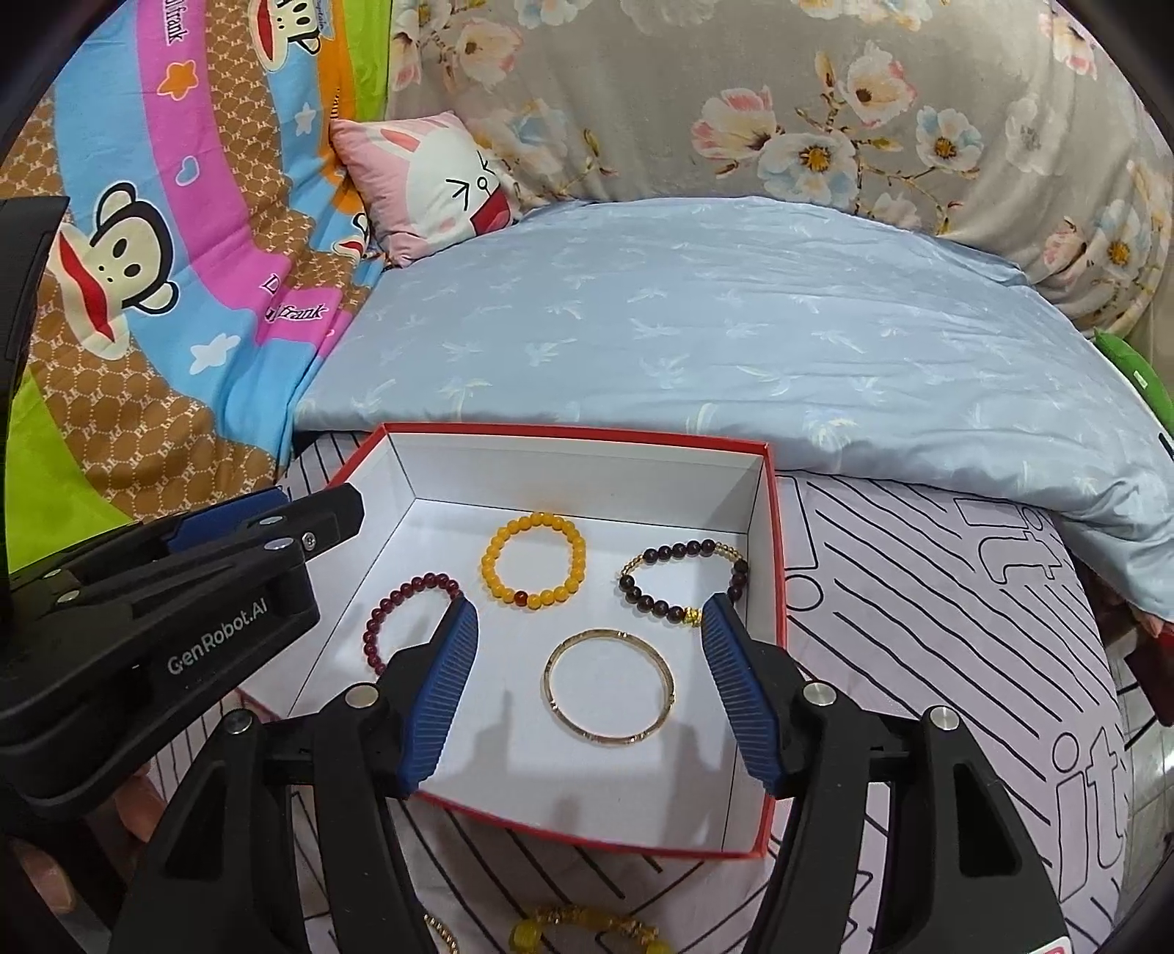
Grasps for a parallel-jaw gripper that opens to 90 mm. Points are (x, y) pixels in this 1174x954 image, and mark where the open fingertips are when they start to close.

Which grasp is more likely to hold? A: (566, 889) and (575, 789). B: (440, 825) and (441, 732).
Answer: A

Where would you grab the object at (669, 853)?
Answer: [[598, 807], [598, 884]]

